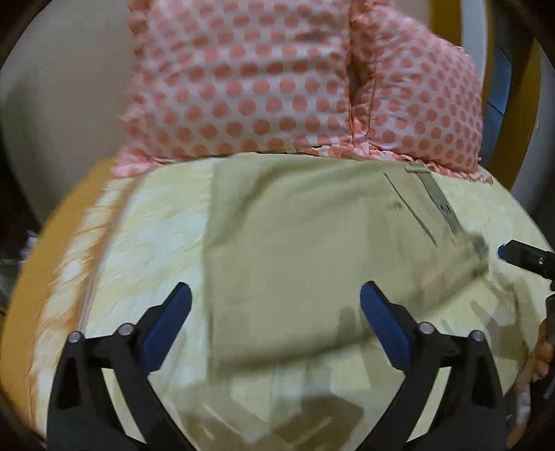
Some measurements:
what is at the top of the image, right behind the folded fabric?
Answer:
It's a pillow with a reddish dot pattern.
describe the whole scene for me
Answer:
The view looks across a bed with a pale yellow cover, with a folded greyish-beige cloth lying in the middle. Pillows with a reddish dot pattern are at the back, against a pale wall. Black gripper fingers reach in from the bottom, and part of another dark gripper shows at the right edge.
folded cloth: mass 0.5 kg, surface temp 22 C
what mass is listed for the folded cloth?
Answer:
The listed mass is 0.5 kg.
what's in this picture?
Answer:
A pale folded piece of fabric lies on a bed with spotted pillows behind it and black gripper fingers in front.
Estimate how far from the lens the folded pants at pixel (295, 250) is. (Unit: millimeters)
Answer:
Approximately 189 mm.
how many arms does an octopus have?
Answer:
An octopus has eight arms.
